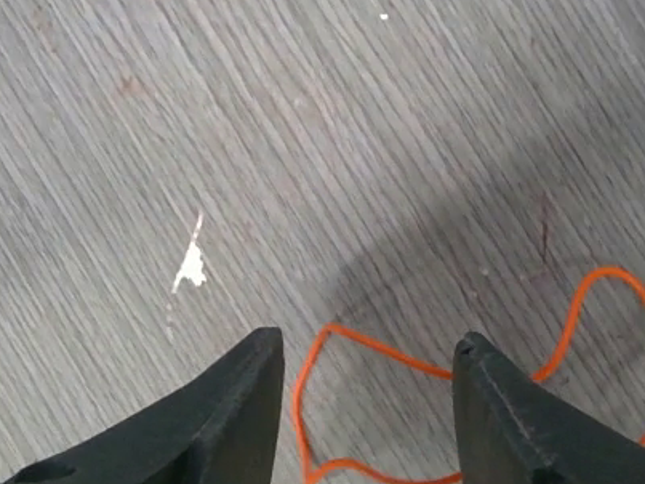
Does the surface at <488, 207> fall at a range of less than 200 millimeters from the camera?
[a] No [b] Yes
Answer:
b
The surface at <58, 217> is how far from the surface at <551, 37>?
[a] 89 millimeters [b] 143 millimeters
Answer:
b
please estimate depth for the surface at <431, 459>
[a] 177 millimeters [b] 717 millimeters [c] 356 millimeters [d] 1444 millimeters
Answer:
a
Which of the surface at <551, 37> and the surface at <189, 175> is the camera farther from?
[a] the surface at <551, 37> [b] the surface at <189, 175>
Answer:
b
